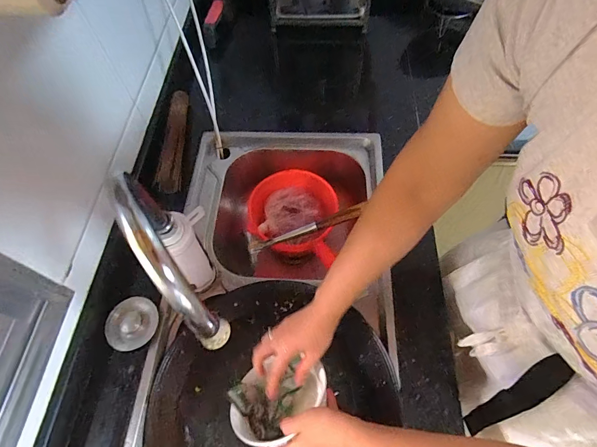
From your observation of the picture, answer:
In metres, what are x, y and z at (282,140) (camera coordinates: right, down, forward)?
(-0.036, -0.183, 0.765)

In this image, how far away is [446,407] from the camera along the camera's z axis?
19.64 inches

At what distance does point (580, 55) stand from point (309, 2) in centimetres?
80.0

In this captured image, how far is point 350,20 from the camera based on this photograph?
0.918 m

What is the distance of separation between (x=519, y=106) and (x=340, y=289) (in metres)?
0.288

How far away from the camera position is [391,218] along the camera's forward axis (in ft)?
1.422

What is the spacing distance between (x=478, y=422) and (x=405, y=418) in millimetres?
137

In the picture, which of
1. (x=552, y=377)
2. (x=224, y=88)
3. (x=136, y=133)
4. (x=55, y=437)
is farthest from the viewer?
(x=224, y=88)

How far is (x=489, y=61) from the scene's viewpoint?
26.5 cm

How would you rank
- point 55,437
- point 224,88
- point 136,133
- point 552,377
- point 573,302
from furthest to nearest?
point 224,88 → point 136,133 → point 55,437 → point 552,377 → point 573,302

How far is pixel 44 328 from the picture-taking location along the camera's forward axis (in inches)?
18.80

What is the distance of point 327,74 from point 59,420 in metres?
1.008

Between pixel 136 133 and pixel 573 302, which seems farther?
pixel 136 133

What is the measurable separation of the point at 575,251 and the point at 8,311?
1.899 feet

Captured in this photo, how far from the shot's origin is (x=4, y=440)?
1.413 feet

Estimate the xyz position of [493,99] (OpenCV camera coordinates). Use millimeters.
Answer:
(159, -101, 281)

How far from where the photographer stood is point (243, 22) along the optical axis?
938 mm

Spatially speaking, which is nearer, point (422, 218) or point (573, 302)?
point (573, 302)

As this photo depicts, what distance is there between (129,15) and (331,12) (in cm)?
48.0

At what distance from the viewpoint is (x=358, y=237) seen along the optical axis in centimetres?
45.2

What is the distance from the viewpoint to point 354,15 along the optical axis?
35.77 inches

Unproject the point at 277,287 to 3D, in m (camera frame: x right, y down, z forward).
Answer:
(-0.037, 0.114, 0.614)
